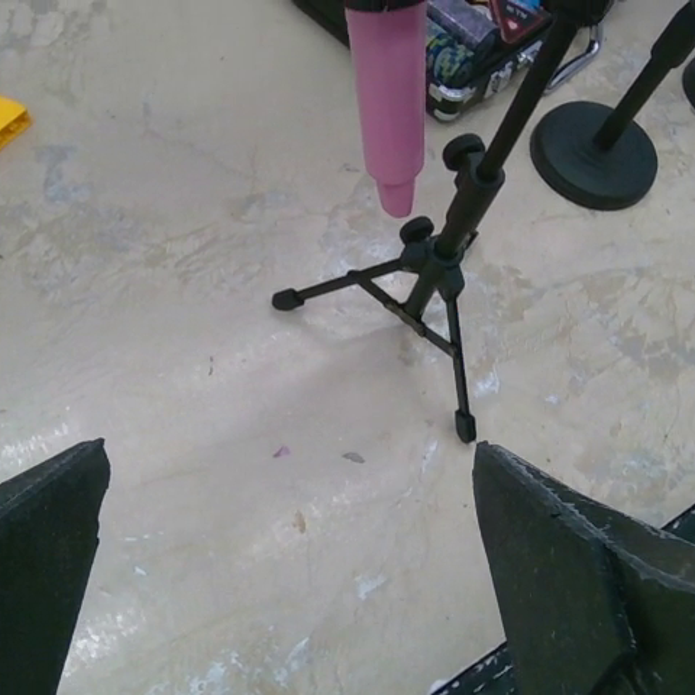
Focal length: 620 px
the tripod seen at (432,275) z distance from camera = 371 millimeters.
the tripod seen at (432,275) left or right of hand = Right.
